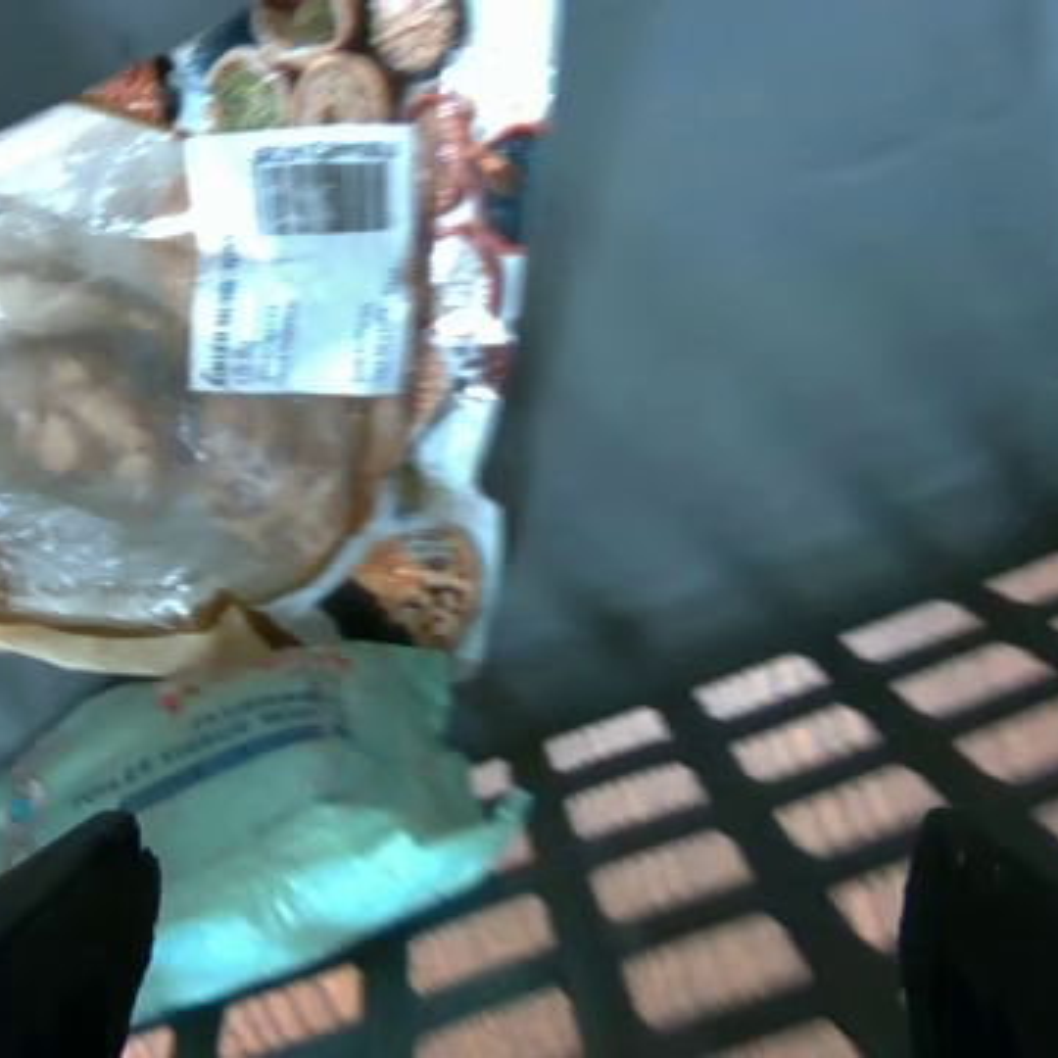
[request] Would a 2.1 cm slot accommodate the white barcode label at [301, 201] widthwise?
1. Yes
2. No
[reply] 2.
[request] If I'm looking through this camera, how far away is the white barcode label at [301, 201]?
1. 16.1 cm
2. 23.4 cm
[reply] 1.
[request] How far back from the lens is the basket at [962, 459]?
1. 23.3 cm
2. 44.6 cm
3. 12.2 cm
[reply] 1.
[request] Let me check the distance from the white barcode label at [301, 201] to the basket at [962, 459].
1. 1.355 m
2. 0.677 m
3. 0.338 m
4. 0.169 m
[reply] 4.
